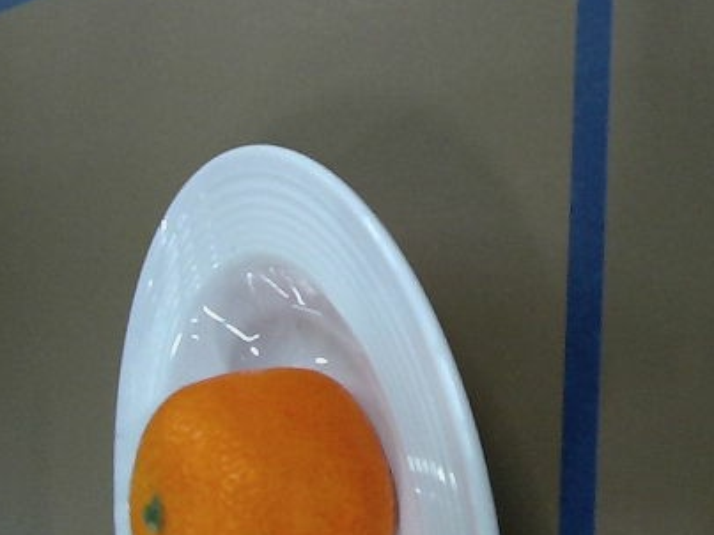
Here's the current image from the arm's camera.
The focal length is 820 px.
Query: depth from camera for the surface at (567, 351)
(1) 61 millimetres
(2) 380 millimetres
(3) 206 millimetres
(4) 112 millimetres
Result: 3
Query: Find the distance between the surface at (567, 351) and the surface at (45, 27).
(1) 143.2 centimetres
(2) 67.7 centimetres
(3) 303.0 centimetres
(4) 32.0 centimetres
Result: 4
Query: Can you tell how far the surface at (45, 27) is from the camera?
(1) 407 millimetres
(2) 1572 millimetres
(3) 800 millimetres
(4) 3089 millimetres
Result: 1
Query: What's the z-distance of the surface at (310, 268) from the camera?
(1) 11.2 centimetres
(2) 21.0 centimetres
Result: 2
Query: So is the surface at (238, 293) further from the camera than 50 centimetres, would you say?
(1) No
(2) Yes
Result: 1
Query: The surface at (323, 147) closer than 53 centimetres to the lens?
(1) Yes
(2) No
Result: 1
